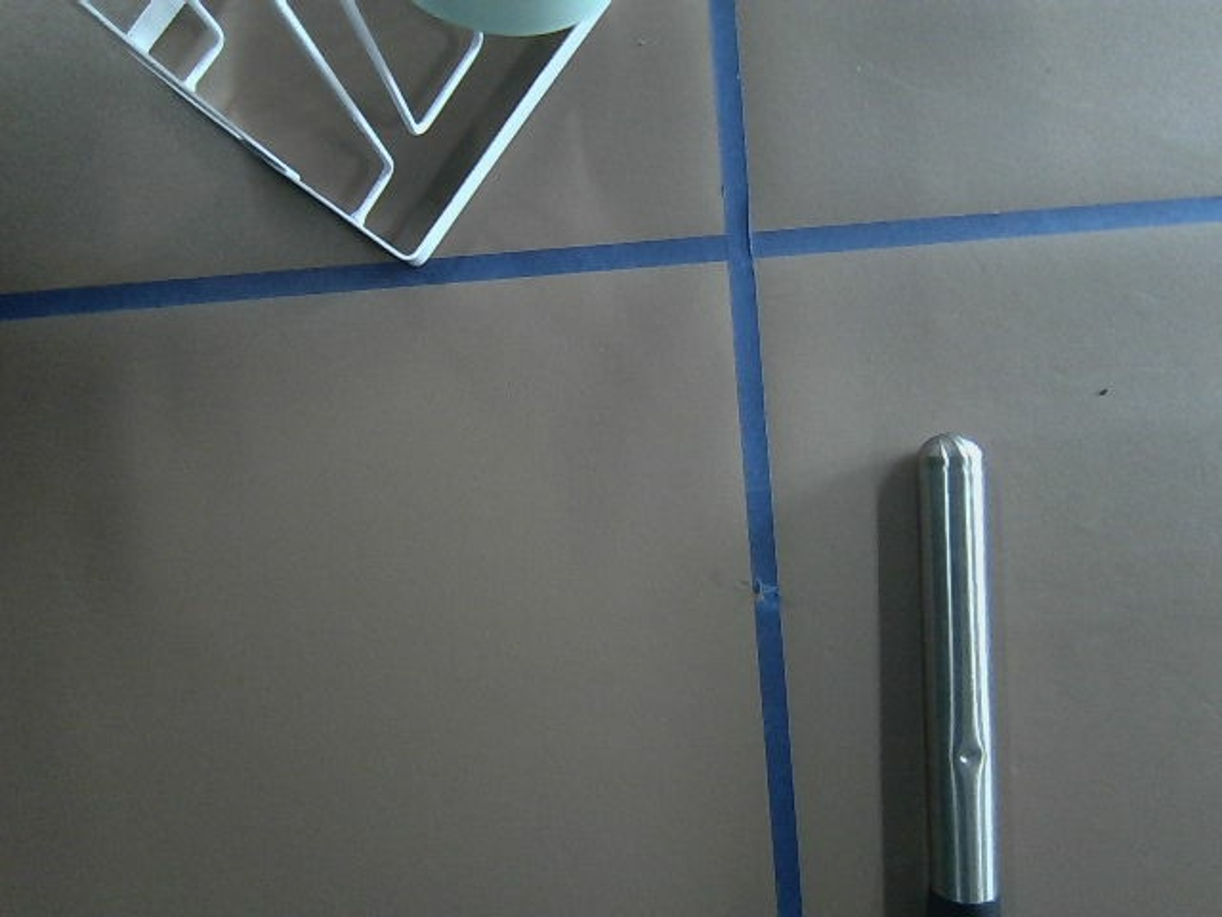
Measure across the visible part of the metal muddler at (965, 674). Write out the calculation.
Physical size ≈ 2.3 cm
Edges: (925, 676), (990, 674)
Size in pixels = sqrt((990 - 925)^2 + (676 - 674)^2) = 65 px
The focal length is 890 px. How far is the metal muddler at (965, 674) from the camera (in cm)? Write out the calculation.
Depth = focal length * physical size / size in pixels = 890 * 2.3 / 65 = 31.5 cm
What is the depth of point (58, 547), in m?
0.336
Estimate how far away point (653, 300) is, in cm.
33.7
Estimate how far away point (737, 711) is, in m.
0.344
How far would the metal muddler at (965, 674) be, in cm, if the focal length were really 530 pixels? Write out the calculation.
Depth = focal length * physical size / size in pixels = 530 * 2.3 / 65 = 18.8 cm
